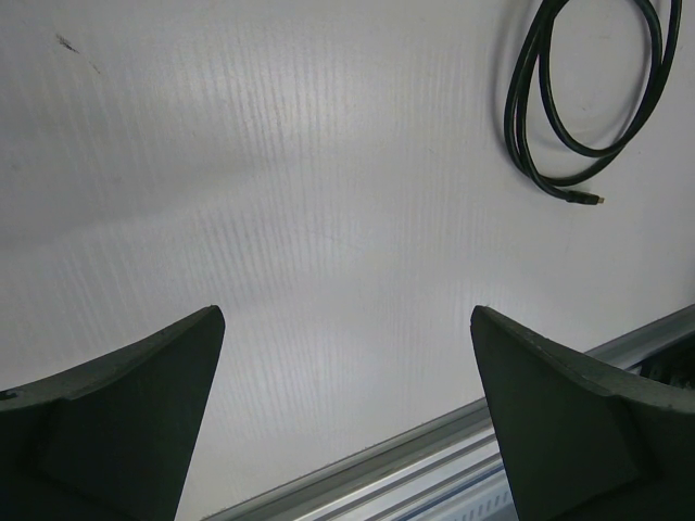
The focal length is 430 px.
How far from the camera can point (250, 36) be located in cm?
17.9

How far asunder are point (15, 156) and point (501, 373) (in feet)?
0.620

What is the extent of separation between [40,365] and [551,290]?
0.337 meters

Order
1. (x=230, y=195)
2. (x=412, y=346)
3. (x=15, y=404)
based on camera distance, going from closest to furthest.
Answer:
1. (x=15, y=404)
2. (x=230, y=195)
3. (x=412, y=346)

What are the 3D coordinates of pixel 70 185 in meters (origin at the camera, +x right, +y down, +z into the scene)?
(-0.114, -0.033, 0.171)

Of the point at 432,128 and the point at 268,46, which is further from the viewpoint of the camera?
the point at 432,128

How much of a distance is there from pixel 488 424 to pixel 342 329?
19.7 centimetres

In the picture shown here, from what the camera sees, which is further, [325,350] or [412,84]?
[325,350]

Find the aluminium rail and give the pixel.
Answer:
[434, 467]

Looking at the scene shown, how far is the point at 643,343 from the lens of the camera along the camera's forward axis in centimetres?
44.7

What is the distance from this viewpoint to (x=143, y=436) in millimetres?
94

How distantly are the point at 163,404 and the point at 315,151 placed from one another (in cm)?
14.3

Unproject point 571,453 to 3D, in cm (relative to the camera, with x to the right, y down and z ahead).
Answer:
(4.3, 3.6, 8.2)

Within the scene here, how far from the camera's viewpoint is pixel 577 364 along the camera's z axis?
92 millimetres

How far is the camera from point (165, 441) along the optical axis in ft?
0.343

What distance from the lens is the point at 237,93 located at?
185 mm

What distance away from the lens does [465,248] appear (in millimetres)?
280

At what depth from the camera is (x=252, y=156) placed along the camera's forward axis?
19.8 cm
